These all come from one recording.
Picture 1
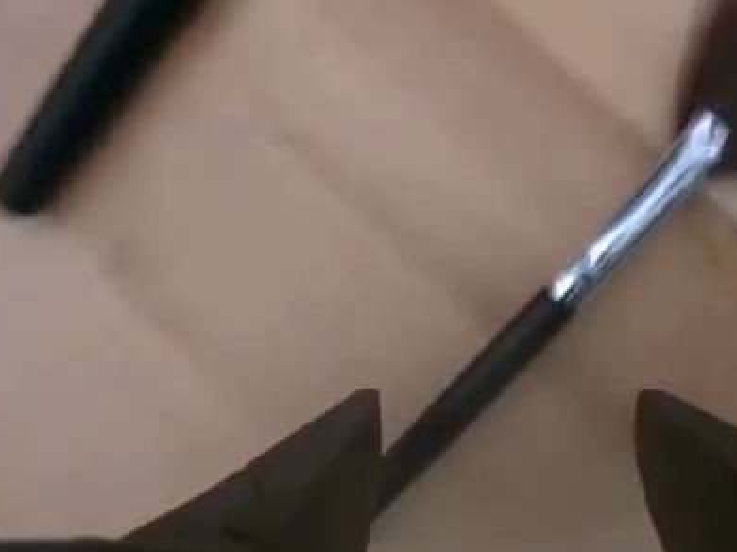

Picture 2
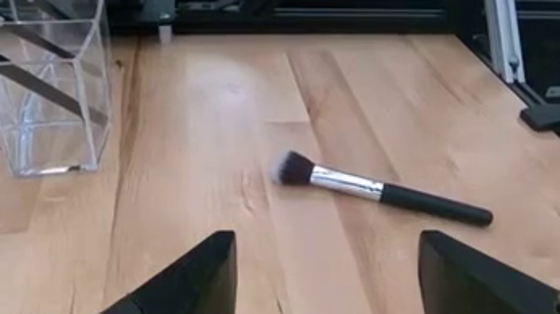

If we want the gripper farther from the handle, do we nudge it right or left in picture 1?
Right.
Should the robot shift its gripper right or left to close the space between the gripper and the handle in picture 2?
Right.
